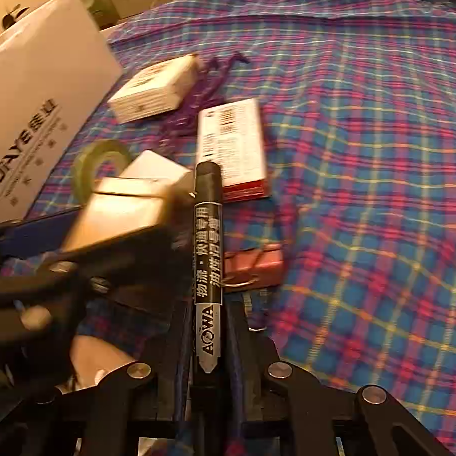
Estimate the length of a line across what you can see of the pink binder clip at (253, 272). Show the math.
Real size ≈ 1.8 cm
Edges: (250, 249), (256, 289)
Apparent size = √((256 − 250)² + (289 − 249)²) = 40 px
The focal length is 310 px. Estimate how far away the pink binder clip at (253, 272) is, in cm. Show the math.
Distance = focal length × real size ÷ apparent size = 310 × 1.8 ÷ 40 = 13.9 cm
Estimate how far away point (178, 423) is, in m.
0.062
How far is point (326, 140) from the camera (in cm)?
16.6
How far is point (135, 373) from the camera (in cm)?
7.3
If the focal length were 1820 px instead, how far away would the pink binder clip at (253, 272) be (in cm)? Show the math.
Distance = focal length × real size ÷ apparent size = 1820 × 1.8 ÷ 40 = 81.9 cm
